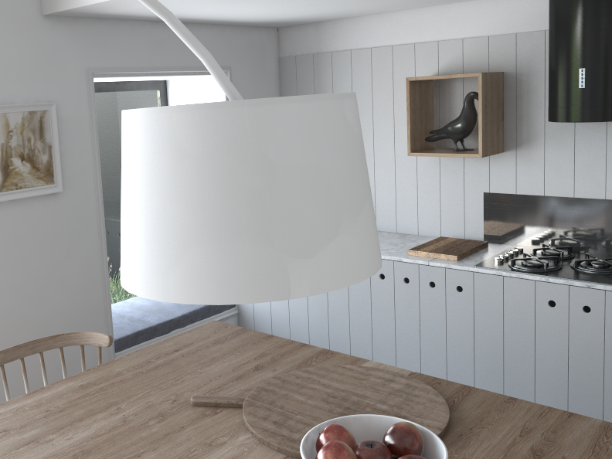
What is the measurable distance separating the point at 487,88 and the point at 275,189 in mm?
3046

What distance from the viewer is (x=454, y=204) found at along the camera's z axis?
4.24m

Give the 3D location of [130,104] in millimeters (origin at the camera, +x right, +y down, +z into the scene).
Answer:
(-1202, -852, 4540)

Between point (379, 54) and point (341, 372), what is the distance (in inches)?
102

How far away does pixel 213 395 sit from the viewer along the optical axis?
2.19m

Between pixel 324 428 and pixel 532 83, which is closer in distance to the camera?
pixel 324 428

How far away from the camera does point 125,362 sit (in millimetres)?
2473

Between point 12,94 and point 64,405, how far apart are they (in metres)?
1.78

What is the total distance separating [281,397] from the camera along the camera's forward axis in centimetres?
213

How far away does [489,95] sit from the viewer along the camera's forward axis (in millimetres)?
3779

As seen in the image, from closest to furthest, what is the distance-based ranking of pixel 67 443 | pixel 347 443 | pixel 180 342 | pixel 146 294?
1. pixel 146 294
2. pixel 347 443
3. pixel 67 443
4. pixel 180 342

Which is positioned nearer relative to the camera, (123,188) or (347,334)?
(123,188)

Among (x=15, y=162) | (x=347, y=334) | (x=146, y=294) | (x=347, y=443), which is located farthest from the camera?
(x=347, y=334)

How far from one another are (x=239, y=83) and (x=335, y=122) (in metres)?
3.63

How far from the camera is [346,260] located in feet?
3.41

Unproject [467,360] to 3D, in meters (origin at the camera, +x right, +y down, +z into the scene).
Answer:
(0.84, 0.68, 3.74)

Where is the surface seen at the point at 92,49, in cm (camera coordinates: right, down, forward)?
(-116, -98, 357)

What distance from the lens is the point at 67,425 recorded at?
2003 mm

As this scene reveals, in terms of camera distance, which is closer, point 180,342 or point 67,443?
point 67,443

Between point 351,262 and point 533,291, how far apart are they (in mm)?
2629

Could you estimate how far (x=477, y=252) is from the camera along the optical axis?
12.9 ft

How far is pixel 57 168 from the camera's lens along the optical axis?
345cm

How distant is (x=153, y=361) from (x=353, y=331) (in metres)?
1.88
